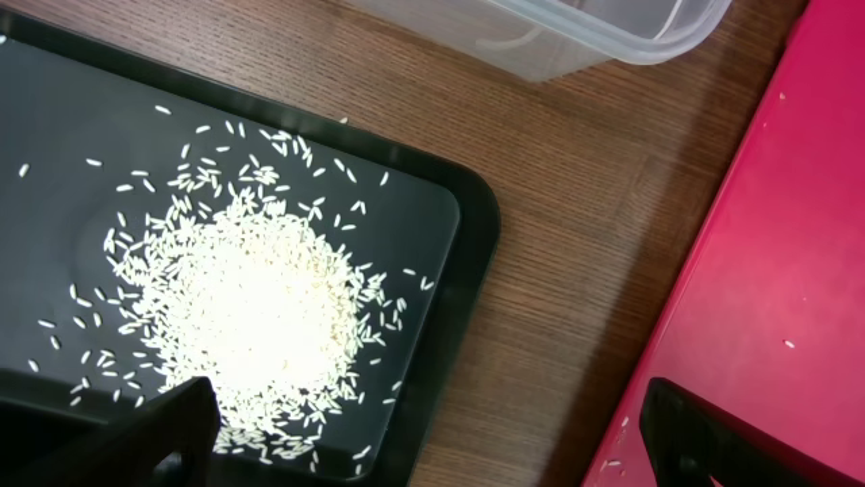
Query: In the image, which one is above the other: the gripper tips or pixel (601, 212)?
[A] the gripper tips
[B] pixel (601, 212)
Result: [B] pixel (601, 212)
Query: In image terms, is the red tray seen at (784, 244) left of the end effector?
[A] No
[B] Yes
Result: [A] No
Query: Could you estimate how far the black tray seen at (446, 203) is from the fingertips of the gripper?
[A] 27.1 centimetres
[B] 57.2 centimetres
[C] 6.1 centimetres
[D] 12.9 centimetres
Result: [D] 12.9 centimetres
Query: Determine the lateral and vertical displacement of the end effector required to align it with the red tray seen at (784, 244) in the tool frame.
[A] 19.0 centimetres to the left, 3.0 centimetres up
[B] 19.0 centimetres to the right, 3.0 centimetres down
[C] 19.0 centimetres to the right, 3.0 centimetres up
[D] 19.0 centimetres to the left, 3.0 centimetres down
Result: [B] 19.0 centimetres to the right, 3.0 centimetres down
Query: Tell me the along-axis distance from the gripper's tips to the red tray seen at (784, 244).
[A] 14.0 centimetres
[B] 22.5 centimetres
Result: [A] 14.0 centimetres
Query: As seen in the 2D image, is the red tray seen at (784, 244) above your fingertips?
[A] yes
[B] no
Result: [A] yes
